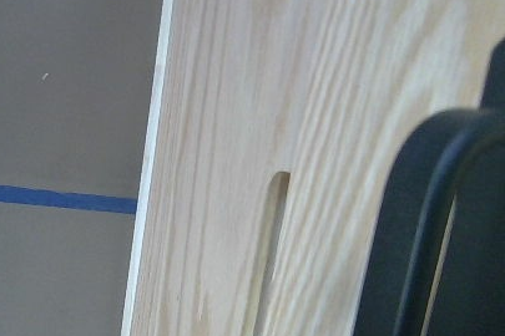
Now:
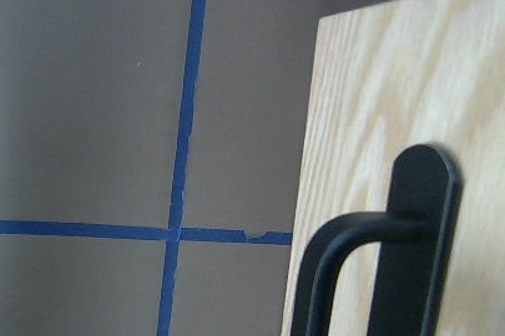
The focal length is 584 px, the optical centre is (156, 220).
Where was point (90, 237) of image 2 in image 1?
out of view
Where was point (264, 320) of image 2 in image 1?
out of view
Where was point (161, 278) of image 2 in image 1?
out of view
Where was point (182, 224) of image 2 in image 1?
out of view
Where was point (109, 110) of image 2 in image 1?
out of view
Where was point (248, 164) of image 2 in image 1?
out of view
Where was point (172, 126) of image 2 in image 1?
out of view
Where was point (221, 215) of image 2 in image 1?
out of view
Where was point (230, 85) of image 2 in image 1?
out of view
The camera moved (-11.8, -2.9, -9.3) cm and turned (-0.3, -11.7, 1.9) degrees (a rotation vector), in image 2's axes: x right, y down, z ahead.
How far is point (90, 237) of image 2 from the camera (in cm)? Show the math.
Match in image 1: out of view, so can't triangulate
Estimated depth ~ 40.8 cm
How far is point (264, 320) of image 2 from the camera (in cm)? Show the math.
Match in image 1: out of view, so can't triangulate
Estimated depth ~ 44.5 cm
